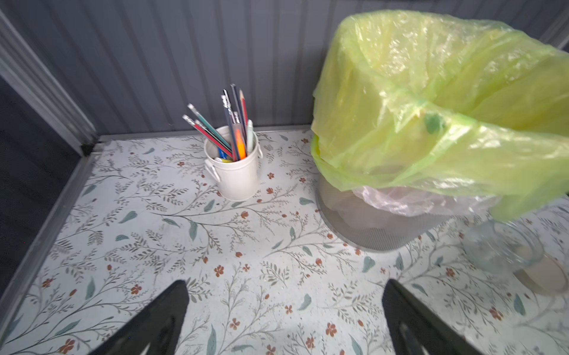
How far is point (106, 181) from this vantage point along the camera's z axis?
427 millimetres

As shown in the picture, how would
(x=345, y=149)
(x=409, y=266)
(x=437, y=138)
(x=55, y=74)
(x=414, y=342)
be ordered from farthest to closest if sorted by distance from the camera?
(x=55, y=74) > (x=409, y=266) > (x=345, y=149) > (x=437, y=138) > (x=414, y=342)

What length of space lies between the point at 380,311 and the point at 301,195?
23.4cm

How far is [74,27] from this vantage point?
0.364 meters

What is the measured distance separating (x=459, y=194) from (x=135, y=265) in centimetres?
45.6

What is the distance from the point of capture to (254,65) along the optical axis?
1.523 feet

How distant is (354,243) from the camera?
1.197 feet

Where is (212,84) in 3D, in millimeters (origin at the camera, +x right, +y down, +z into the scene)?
(-174, -208, 479)

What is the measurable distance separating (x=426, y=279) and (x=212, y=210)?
16.26 inches

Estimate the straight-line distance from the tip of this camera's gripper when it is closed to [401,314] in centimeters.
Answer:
5.0

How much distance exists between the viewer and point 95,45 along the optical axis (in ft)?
1.273

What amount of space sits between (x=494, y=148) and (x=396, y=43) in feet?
0.740

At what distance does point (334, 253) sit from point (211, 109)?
1.452 feet

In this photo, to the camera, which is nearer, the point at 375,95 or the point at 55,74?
the point at 375,95

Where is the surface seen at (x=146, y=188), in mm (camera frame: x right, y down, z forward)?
(-293, 23, 423)

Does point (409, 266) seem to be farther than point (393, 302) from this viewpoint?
Yes

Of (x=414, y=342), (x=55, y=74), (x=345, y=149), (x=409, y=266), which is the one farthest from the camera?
(x=55, y=74)

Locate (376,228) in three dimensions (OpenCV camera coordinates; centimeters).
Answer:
(15.1, 8.0, 32.9)

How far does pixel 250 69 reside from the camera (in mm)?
469

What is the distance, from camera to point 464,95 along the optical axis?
0.293 metres

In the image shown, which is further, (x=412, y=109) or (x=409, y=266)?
(x=409, y=266)

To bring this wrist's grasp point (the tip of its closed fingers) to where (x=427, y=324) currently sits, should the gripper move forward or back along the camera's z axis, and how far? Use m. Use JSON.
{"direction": "back", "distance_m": 0.028}

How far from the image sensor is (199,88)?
1.577 ft

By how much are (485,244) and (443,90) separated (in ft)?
0.970

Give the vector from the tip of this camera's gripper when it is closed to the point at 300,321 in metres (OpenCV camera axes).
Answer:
(0.025, 0.156, 0.210)

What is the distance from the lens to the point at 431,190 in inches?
7.10

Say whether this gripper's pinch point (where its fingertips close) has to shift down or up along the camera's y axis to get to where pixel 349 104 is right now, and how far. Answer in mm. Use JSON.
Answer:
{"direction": "up", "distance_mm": 115}
